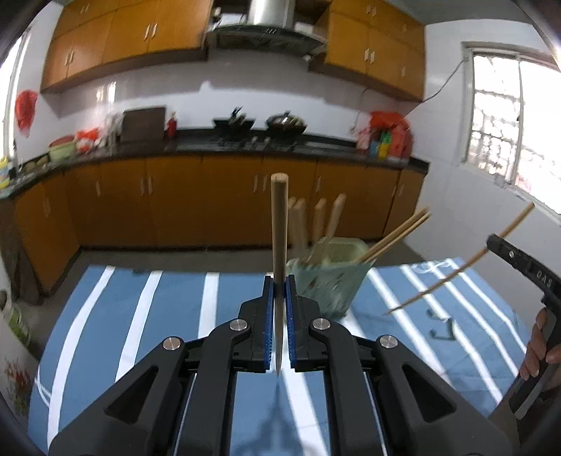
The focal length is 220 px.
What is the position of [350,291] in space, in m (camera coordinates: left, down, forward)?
(-0.124, 0.112, 0.355)

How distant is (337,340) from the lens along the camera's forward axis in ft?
0.21

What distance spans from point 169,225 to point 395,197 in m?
1.87

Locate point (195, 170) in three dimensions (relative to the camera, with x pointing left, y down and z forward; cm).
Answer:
(53.5, -36.2, 126.4)

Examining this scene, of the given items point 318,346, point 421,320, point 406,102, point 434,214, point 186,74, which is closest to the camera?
point 318,346

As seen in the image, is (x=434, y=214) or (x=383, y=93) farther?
(x=383, y=93)

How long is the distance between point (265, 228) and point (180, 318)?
1.27 meters

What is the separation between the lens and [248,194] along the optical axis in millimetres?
1437

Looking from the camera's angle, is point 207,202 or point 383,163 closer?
point 207,202

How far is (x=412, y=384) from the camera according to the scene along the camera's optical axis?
0.04 metres

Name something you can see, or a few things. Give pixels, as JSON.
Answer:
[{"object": "long tapered wooden chopstick", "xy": [279, 246]}]

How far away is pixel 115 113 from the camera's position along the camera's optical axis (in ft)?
4.18

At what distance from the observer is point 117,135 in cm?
137.9

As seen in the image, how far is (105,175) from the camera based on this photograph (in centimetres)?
108.3

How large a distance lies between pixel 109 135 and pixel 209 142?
1.00m

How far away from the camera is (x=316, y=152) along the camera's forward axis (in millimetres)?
1470

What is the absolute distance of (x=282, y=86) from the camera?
1.62m

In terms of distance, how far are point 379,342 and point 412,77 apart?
2368 millimetres
